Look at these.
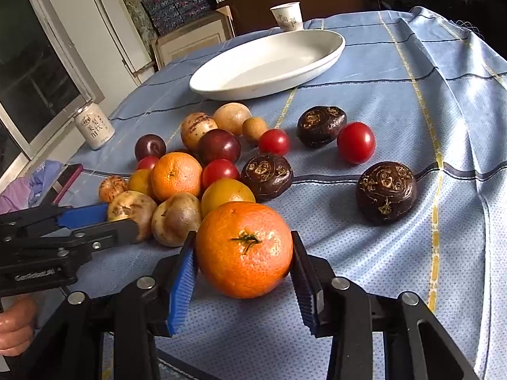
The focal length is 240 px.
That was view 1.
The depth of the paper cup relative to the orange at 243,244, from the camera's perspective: farther.
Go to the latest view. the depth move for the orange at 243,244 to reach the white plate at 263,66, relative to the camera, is farther
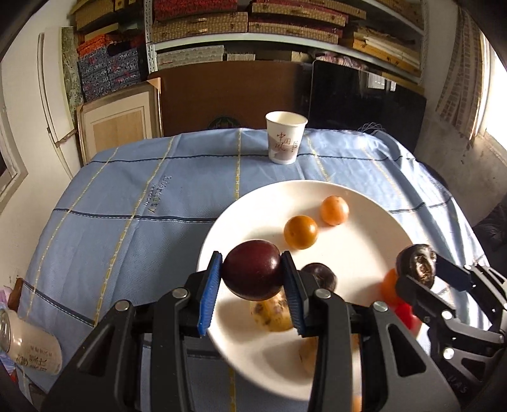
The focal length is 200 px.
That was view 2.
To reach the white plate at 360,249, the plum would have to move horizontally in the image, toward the right.
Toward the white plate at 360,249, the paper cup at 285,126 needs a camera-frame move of 3.2 inches right, 7.3 inches down and 3.1 inches back.
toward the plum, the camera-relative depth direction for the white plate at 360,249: closer
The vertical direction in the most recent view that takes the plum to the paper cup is up.
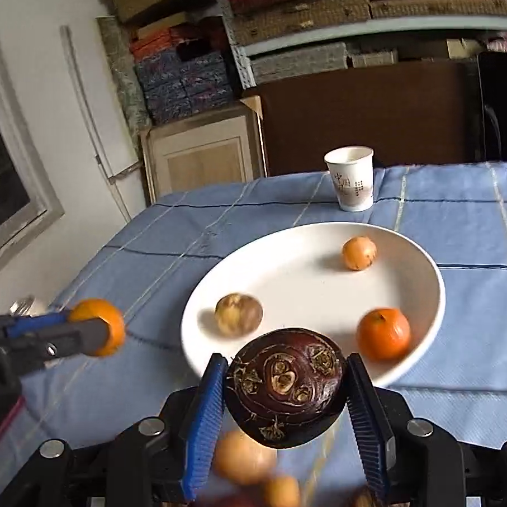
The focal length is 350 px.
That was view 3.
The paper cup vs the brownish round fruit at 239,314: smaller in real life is the brownish round fruit.
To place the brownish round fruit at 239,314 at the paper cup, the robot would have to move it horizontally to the right in the image.
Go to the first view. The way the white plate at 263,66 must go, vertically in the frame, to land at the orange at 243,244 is down.
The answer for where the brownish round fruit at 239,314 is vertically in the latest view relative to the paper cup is down.
